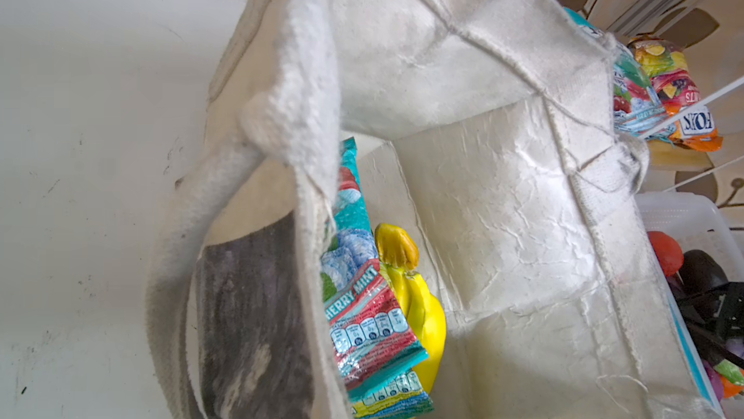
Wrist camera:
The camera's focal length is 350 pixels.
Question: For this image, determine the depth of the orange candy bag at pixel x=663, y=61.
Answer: 43.1 centimeters

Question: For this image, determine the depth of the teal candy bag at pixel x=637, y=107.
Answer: 35.0 centimeters

